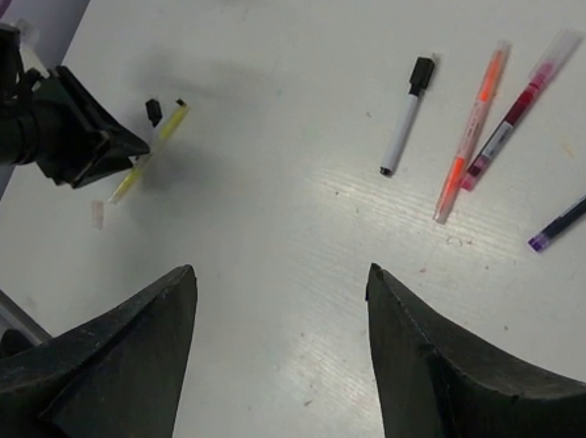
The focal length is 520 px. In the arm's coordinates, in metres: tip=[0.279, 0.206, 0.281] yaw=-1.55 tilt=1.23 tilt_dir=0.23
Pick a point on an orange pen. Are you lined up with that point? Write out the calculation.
Orange pen: pixel (487, 92)
Going straight down, the gripper lands at: (485, 334)
Error right in the picture ≈ 0.023 m
Error up in the picture ≈ 0.185 m
Picture right, in the arm's axes = (cos(yaw), sin(yaw)) = (cos(-1.55), sin(-1.55)) = (0.021, -1.000)
Picture up, in the arm's axes = (-sin(yaw), cos(yaw)) = (1.000, 0.021)
Move = error right × picture right + error up × picture up = 0.023 × (0.021, -1.000) + 0.185 × (1.000, 0.021) = (0.185, -0.019) m
Target = tip + move = (0.279, 0.206) + (0.185, -0.019) = (0.464, 0.187) m
Distance to move = √(0.185² + (-0.019)²) = 0.186 m
Lined up (within 0.02 m)? 0.186 ≥ 0.02, so no
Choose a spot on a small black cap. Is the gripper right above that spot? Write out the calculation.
Small black cap: pixel (423, 70)
Going straight down, the gripper lands at: (485, 334)
Error right in the picture ≈ -0.026 m
Error up in the picture ≈ 0.217 m
Picture right, in the arm's axes = (cos(yaw), sin(yaw)) = (cos(-1.55), sin(-1.55)) = (0.021, -1.000)
Picture up, in the arm's axes = (-sin(yaw), cos(yaw)) = (1.000, 0.021)
Move = error right × picture right + error up × picture up = -0.026 × (0.021, -1.000) + 0.217 × (1.000, 0.021) = (0.216, 0.031) m
Target = tip + move = (0.279, 0.206) + (0.216, 0.031) = (0.495, 0.237) m
Distance to move = √(0.216² + 0.031²) = 0.218 m
Lined up (within 0.02 m)? 0.218 ≥ 0.02, so no
